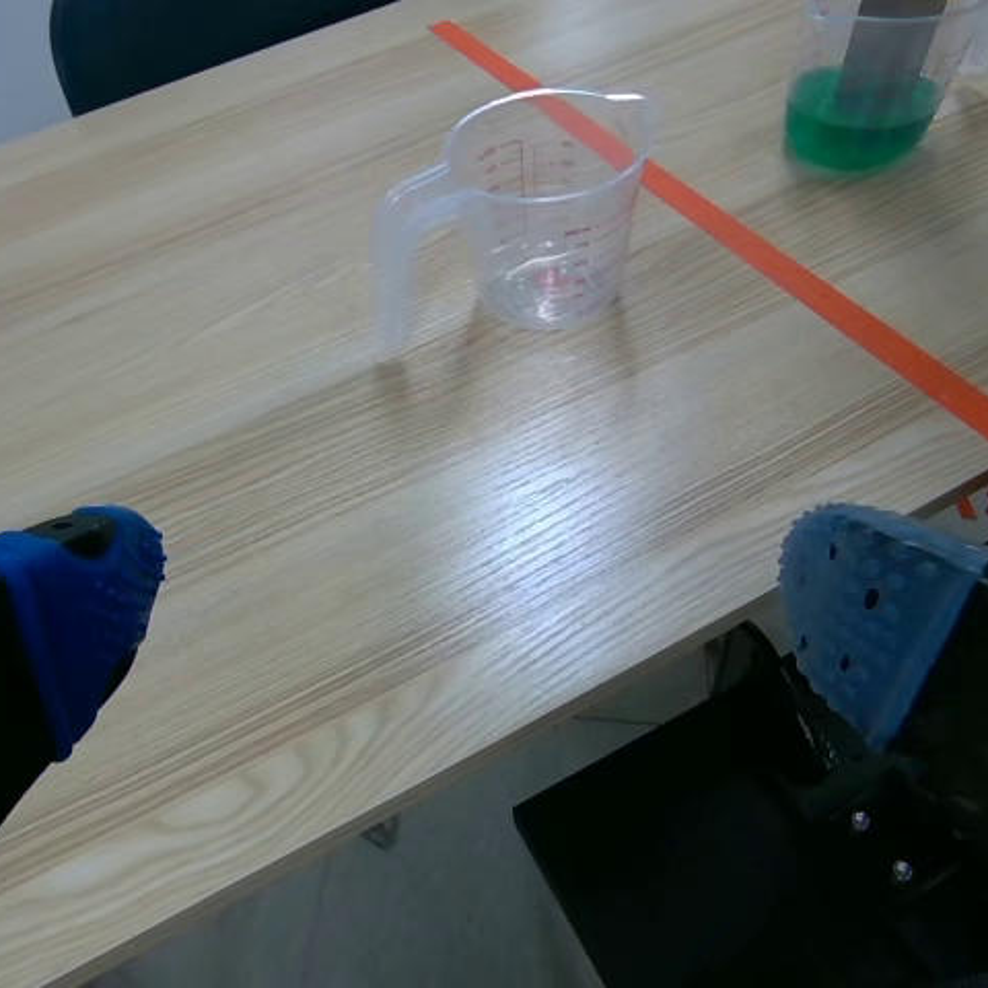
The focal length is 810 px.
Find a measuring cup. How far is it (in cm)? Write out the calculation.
Position in the image: (540, 204)
Opposite edges: (375, 234), (634, 196)
Size in the image = √((634 − 375)² + (234 − 196)²) = 262 px
Actual size ≈ 11.5 cm
Distance from the camera = focal length × actual size / size in the image = 810 × 11.5 / 262 = 35.6 cm
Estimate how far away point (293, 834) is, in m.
0.28
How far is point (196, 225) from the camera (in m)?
0.51
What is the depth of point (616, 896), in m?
0.48
